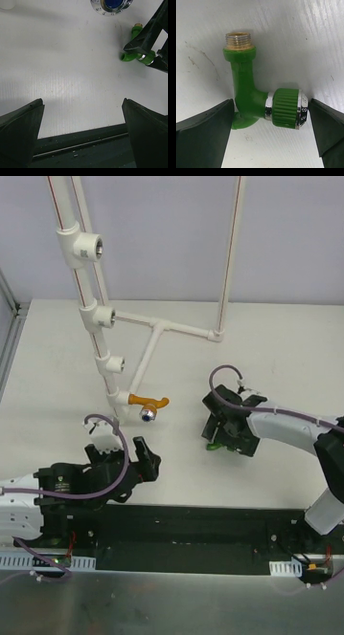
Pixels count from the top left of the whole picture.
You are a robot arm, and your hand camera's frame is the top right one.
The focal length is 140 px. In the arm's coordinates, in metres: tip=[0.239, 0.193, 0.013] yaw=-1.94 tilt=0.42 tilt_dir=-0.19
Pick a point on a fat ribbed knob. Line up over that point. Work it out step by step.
Fat ribbed knob: at (286, 109)
Going straight down, the gripper lands at: (271, 101)
Error right in the picture ≈ 0.016 m
Error up in the picture ≈ 0.012 m (measured parallel to the ground, though from here the point appears below the landing spot)
Picture right, in the arm's axes = (cos(yaw), sin(yaw)) = (cos(-1.94), sin(-1.94)) = (-0.361, -0.933)
Picture up, in the arm's axes = (-sin(yaw), cos(yaw)) = (0.933, -0.361)
Move = error right × picture right + error up × picture up = 0.016 × (-0.361, -0.933) + 0.012 × (0.933, -0.361) = (0.005, -0.019) m
Goal = tip + move = (0.239, 0.193) + (0.005, -0.019) = (0.244, 0.174) m
Length of the move = √(0.005² + (-0.019)²) = 0.01965 m
Lined up before the move (within 0.02 m)? 0.01965 < 0.02, so yes
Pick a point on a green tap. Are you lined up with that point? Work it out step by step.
Green tap: at (247, 94)
Going straight down, the gripper lands at: (271, 101)
Error right in the picture ≈ -0.020 m
Error up in the picture ≈ 0.019 m
Picture right, in the arm's axes = (cos(yaw), sin(yaw)) = (cos(-1.94), sin(-1.94)) = (-0.361, -0.933)
Picture up, in the arm's axes = (-sin(yaw), cos(yaw)) = (0.933, -0.361)
Move = error right × picture right + error up × picture up = -0.020 × (-0.361, -0.933) + 0.019 × (0.933, -0.361) = (0.025, 0.012) m
Goal = tip + move = (0.239, 0.193) + (0.025, 0.012) = (0.264, 0.205) m
Length of the move = √(0.025² + 0.012²) = 0.028 m
Lined up (within 0.02 m)? 0.028 ≥ 0.02, so no
